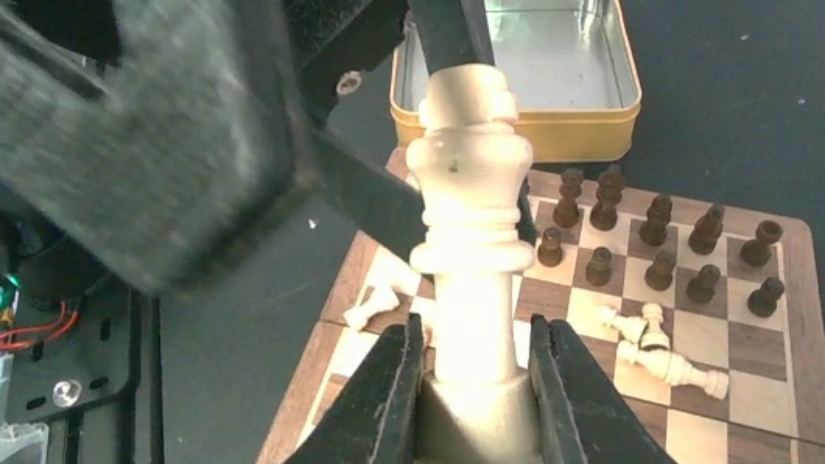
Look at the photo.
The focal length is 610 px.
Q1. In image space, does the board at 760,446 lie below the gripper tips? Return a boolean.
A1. True.

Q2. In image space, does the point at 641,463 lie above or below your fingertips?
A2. In the photo, the point at 641,463 is below the fingertips.

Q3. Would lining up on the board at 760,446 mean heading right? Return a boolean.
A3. True

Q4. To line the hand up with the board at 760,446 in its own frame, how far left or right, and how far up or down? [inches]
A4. Move 5.9in to the right and 8.0in down.

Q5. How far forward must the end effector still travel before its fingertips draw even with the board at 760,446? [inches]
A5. 5.6in ahead.

